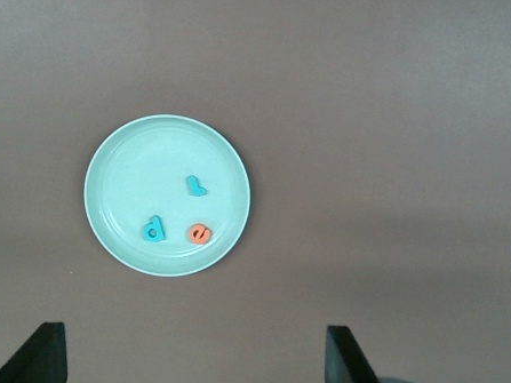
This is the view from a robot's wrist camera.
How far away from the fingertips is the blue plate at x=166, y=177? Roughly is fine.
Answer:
Around 390 mm
